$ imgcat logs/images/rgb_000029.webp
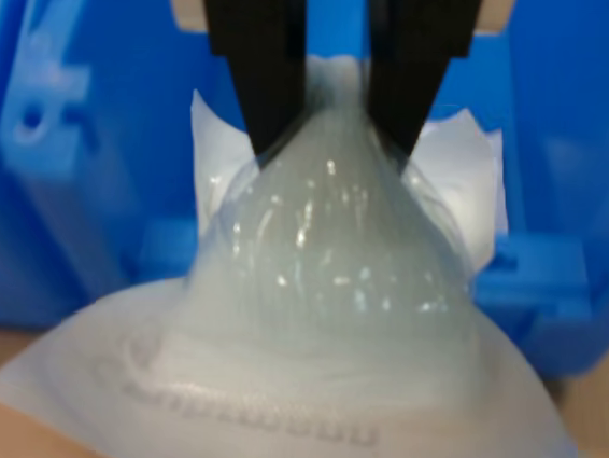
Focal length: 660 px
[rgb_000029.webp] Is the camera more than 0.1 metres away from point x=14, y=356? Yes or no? Yes
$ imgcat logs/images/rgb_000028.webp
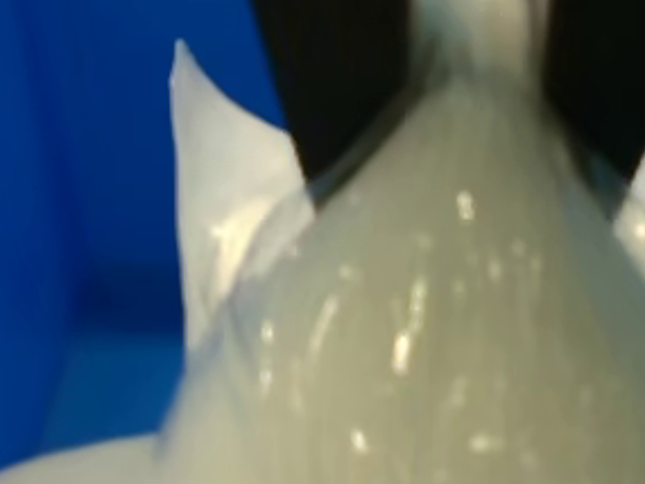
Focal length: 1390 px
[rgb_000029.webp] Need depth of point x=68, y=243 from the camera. 0.16 metres
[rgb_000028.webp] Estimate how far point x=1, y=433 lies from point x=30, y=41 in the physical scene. 0.06 metres
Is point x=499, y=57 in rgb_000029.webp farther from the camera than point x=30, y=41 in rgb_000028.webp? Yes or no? Yes
